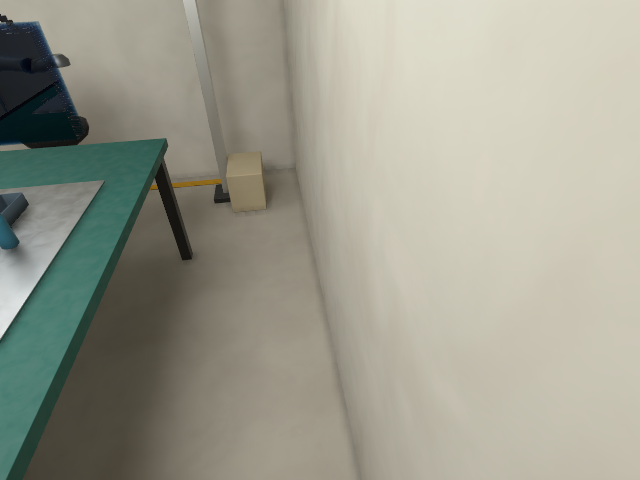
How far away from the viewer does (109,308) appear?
6.579 feet

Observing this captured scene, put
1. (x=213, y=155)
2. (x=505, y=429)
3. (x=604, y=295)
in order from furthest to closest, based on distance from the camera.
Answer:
(x=213, y=155) → (x=505, y=429) → (x=604, y=295)

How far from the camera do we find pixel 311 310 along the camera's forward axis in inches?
77.04

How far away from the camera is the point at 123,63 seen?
2.60m

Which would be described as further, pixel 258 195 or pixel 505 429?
pixel 258 195

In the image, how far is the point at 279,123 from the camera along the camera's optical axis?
118.86 inches

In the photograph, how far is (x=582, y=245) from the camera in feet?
0.77

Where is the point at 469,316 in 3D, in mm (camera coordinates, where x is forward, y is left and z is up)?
(392, -158, -81)

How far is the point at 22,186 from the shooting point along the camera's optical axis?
1.55m

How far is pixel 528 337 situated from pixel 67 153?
212.6 centimetres

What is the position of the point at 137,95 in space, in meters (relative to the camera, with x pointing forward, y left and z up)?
(2.738, 1.351, 1.070)

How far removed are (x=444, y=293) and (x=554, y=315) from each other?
0.604 ft

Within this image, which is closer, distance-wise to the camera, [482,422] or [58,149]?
[482,422]

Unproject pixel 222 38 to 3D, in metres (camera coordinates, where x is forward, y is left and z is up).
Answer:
(2.598, 0.685, 1.415)

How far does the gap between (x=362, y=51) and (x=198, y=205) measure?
2354 millimetres

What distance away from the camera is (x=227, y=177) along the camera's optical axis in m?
2.55

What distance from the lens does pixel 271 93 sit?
2.87 meters

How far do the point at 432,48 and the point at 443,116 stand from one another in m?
0.08

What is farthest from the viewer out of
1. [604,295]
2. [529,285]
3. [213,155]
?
[213,155]

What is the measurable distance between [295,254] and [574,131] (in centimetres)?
212.6

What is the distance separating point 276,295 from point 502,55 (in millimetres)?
1857

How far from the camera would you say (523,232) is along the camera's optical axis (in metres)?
0.29
